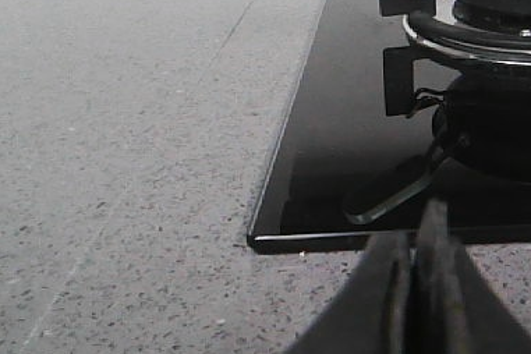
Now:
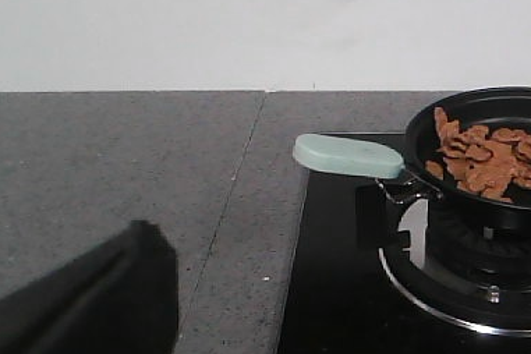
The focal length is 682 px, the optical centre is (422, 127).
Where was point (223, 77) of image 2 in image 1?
out of view
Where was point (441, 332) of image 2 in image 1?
[471, 67]
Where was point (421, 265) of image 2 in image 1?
[448, 22]
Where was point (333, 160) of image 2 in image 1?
out of view
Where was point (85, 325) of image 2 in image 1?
on the gripper
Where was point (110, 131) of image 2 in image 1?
out of view
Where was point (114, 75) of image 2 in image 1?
out of view
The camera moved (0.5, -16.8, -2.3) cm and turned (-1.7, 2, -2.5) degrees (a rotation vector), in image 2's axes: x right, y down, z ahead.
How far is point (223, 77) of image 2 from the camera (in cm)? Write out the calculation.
Same point in image 1: out of view, so can't triangulate
Depth by eye ≈ 70.7 cm
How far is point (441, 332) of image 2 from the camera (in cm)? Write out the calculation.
Same point in image 1: (471, 67)
Lens distortion: small
Corrected for the turn = (471, 67) rotated by (1.7, -2, 2.5) degrees = (450, 48)
Disparity in y = 48 − 332 = -284 px
Pixels from centre = 48 − 127 = -79 px
Depth = (focal length × move down − pixels from centre × move ahead) ÷ disparity = (682 × (-16.8) − (-79) × (-2.3)) ÷ (-284) = (-11457.6 − 181.7) ÷ (-284) = -11639.3 ÷ (-284) = 41.0 cm
